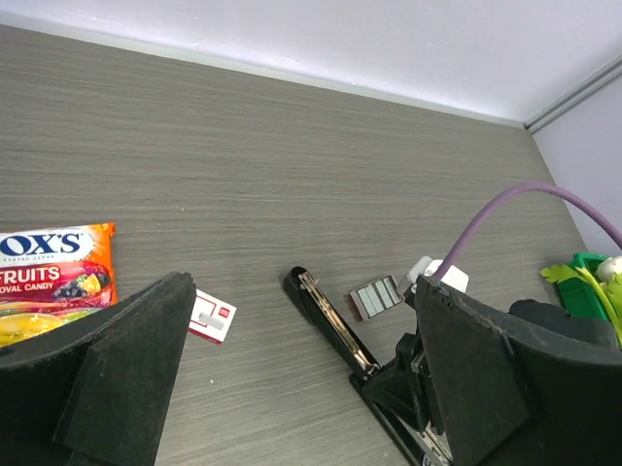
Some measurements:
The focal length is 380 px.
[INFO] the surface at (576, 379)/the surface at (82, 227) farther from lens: surface at (82, 227)
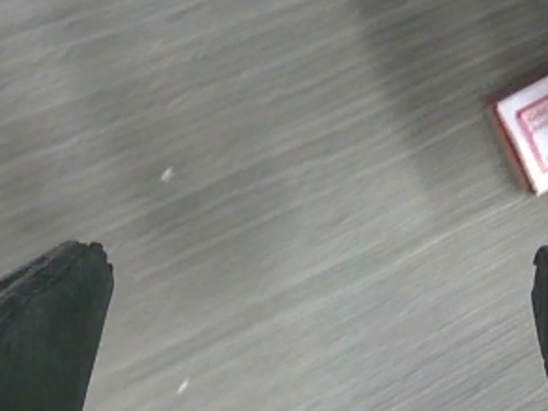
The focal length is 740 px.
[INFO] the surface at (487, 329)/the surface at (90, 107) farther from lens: surface at (487, 329)
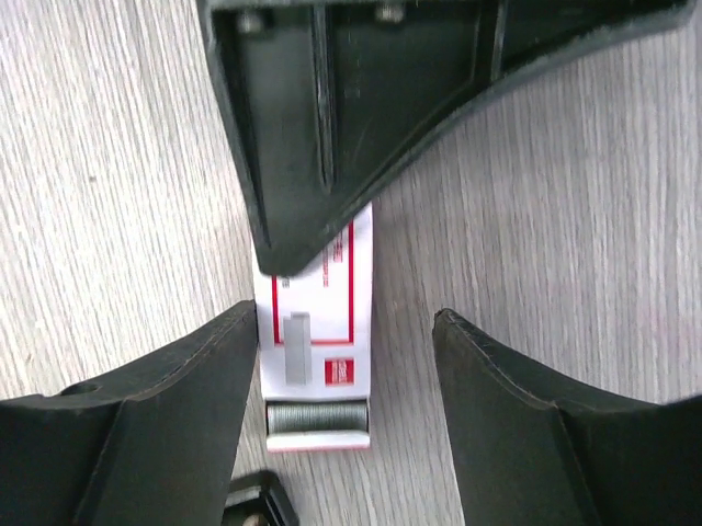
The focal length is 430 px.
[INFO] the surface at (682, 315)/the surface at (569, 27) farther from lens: surface at (682, 315)
